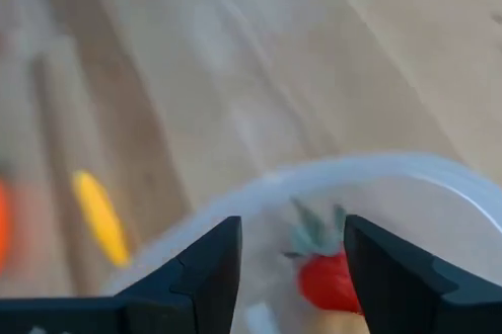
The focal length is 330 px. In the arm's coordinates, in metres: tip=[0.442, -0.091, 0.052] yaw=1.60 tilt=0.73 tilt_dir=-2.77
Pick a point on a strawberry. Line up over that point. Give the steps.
Strawberry: pixel (328, 279)
Going straight down, the gripper lands at: (319, 247)
Gap right in the image ≈ 0.005 m
Gap up in the image ≈ -0.015 m
Image right, in the arm's axes = (cos(yaw), sin(yaw)) = (cos(1.60), sin(1.60)) = (-0.029, 1.000)
Image up, in the arm's axes = (-sin(yaw), cos(yaw)) = (-1.000, -0.029)
Move = gap right * image right + gap up * image up = 0.005 * (-0.029, 1.000) + (-0.015) * (-1.000, -0.029) = (0.015, 0.005) m
Target = tip + move = (0.442, -0.091) + (0.015, 0.005) = (0.457, -0.086) m
Length of the move = sqrt(0.015^2 + 0.005^2) = 0.016 m
Lined up to begin with (within 0.02 m)? 0.016 < 0.02, so yes
